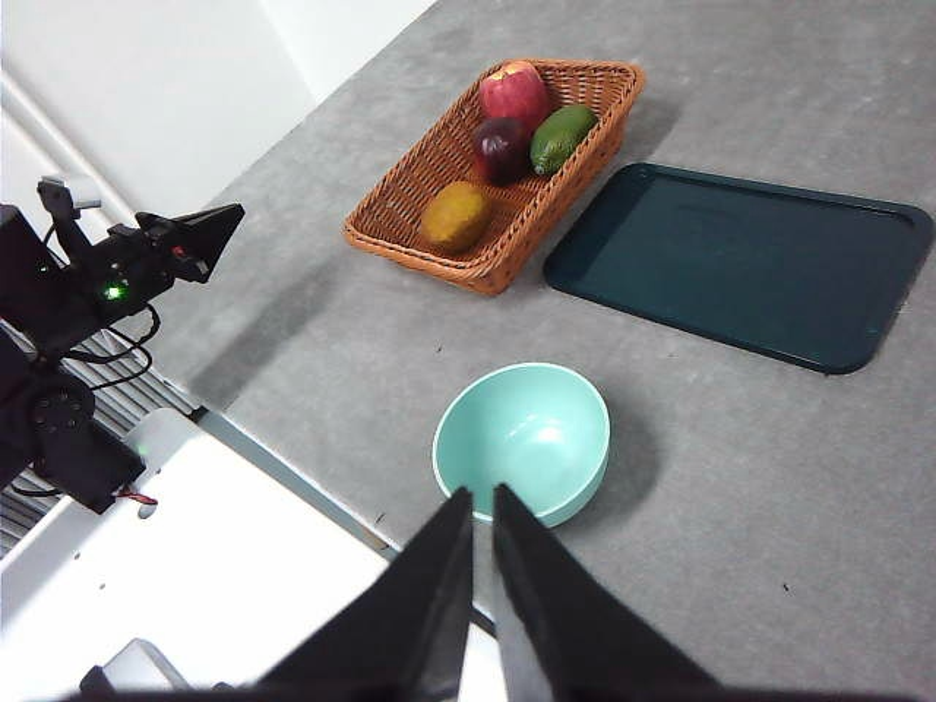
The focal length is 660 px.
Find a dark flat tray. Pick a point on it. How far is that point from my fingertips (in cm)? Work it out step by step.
Where the fingertips would meet: pixel (485, 507), depth ≈ 12.3 cm
Dark flat tray: pixel (740, 263), depth ≈ 51.9 cm
Ahead = object depth - fingertip depth = 51.9 - 12.3 = 39.6 cm
Right of the fingertips ≈ 20.4 cm
Down from the fingertips ≈ -9.7 cm
Total distance = √(ahead² + right² + down²) = √(39.6² + 20.4² + (-9.7)²) = 45.6 cm
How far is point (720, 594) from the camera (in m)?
0.38
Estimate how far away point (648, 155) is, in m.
0.64
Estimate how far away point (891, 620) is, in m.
0.35
